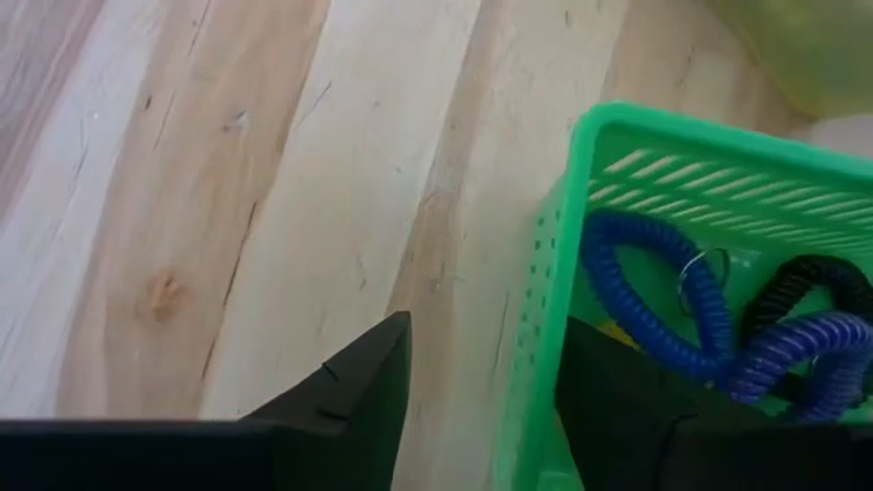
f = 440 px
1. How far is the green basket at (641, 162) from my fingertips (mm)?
54 millimetres, roughly.
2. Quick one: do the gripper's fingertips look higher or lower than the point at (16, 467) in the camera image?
The gripper's fingertips are higher in the camera image.
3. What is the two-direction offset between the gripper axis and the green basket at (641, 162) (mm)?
It's 37 millimetres to the right and 39 millimetres up in the gripper's frame.
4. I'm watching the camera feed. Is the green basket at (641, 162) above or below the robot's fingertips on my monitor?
In the photo, the green basket at (641, 162) is above the robot's fingertips.
